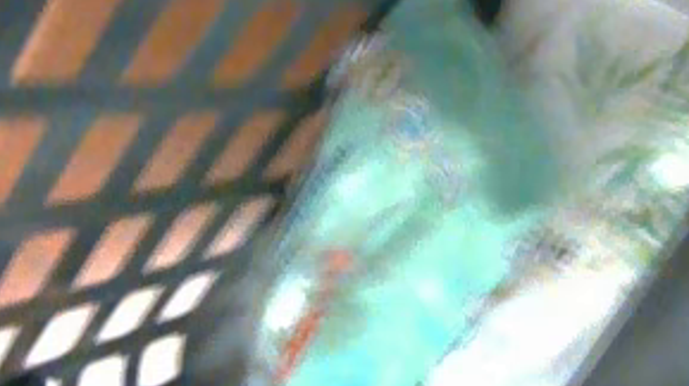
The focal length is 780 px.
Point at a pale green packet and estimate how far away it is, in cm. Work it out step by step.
Pixel: (425, 196)
Opposite edges: (315, 163), (503, 276)
Size in pixels = √((503 - 315)² + (276 - 163)²) = 219 px
Physical size ≈ 5.3 cm
Depth = focal length × physical size / size in pixels = 780 × 5.3 / 219 = 18.9 cm
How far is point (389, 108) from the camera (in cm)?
17.5
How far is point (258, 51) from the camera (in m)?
0.174
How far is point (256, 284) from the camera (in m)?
0.261
